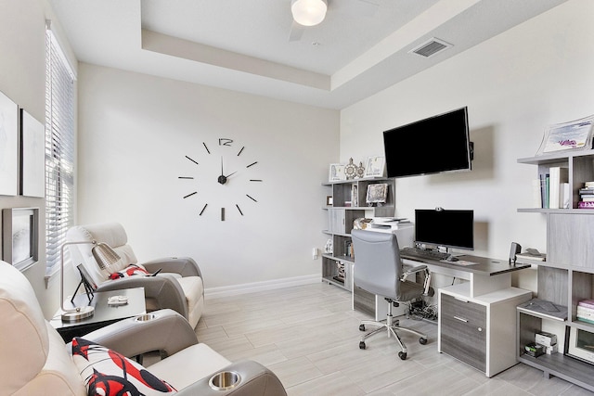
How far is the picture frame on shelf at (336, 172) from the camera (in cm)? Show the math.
Endpoints: (337, 163), (337, 181)
Actual size ≈ 27.6 cm
Size in the image = 181 - 163 = 18 px
Focal length ≈ 310 px
Depth = focal length × actual size / size in the image = 310 × 27.6 / 18 = 475.3 cm
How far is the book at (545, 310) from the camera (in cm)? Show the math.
Endpoints: (518, 306), (567, 319)
Actual size ≈ 36.3 cm
Size in the image = √((567 - 518)² + (319 - 306)²) = 51 px
Depth = focal length × actual size / size in the image = 310 × 36.3 / 51 = 220.6 cm
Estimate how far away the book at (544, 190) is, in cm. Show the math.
Endpoints: (544, 173), (544, 208)
Actual size ≈ 24.8 cm
Size in the image = 208 - 173 = 35 px
Depth = focal length × actual size / size in the image = 310 × 24.8 / 35 = 219.7 cm
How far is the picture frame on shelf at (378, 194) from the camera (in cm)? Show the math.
Endpoints: (366, 193), (387, 193)
Actual size ≈ 27.3 cm
Size in the image = 387 - 366 = 21 px
Depth = focal length × actual size / size in the image = 310 × 27.3 / 21 = 403.0 cm
